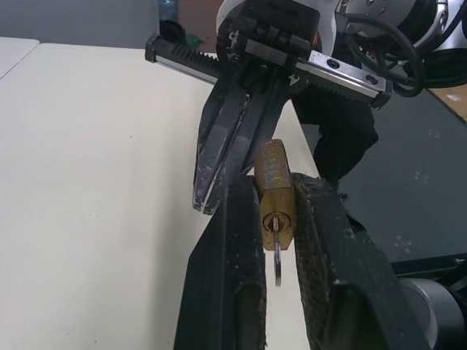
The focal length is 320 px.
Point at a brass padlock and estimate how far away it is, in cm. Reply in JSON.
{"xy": [275, 200], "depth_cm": 8.9}
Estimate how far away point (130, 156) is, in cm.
32.0
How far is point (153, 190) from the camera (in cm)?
29.0
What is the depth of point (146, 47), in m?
0.156
